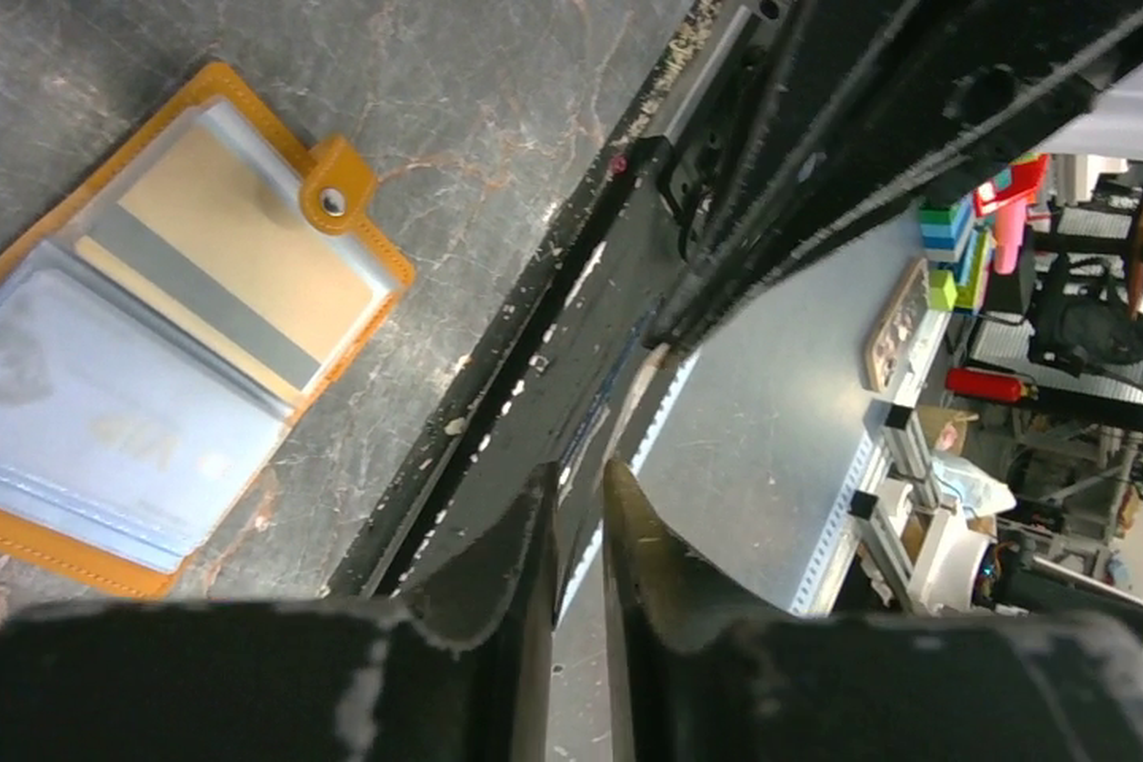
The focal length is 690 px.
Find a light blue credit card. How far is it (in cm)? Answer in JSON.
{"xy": [62, 413], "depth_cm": 20.5}
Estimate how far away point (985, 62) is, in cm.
11.0
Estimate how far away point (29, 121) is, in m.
0.193
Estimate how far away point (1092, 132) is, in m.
0.328
